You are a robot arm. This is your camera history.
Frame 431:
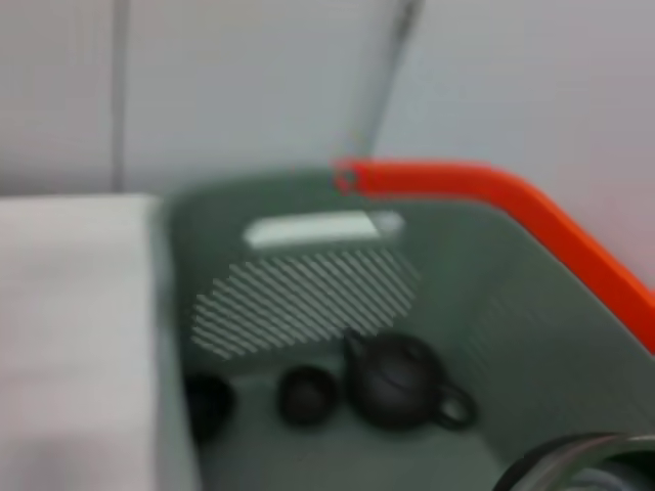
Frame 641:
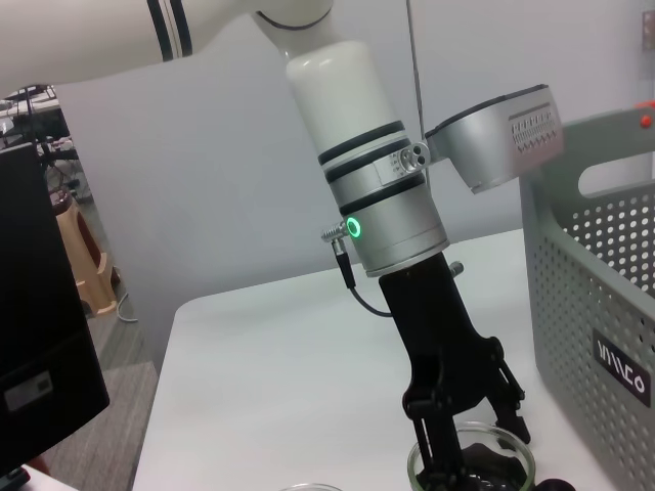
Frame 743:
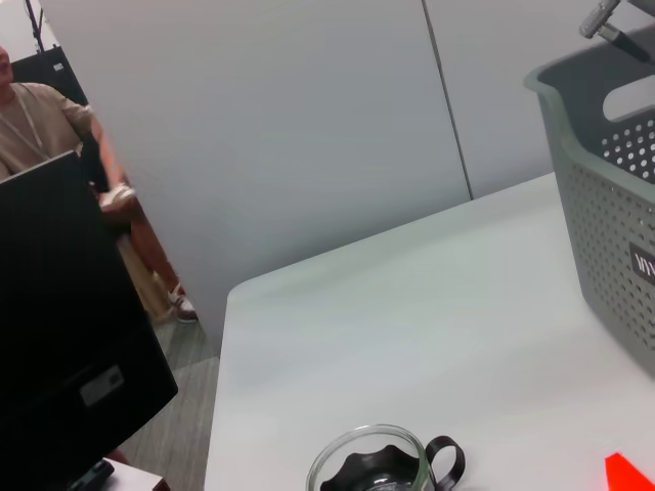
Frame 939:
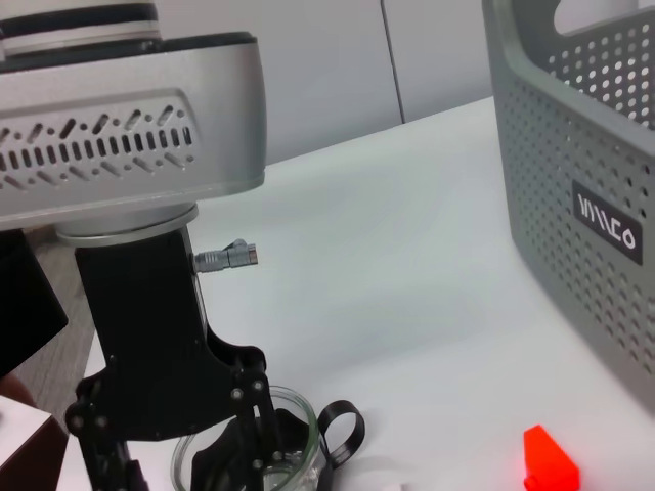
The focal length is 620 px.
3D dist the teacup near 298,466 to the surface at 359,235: 26.6 cm
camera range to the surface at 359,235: 52.1 cm
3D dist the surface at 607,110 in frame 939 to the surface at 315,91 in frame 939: 46.5 cm
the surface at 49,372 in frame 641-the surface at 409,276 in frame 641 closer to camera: the surface at 409,276 in frame 641
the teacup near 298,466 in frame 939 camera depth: 28.2 cm
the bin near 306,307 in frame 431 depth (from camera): 45.1 cm
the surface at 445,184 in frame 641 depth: 76.6 cm
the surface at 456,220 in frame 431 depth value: 43.6 cm
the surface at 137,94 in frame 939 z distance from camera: 18.7 cm
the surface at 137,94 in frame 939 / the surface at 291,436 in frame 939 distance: 21.0 cm
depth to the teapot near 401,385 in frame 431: 44.8 cm
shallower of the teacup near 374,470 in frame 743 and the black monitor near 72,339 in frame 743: the teacup
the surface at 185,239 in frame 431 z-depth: 34.9 cm
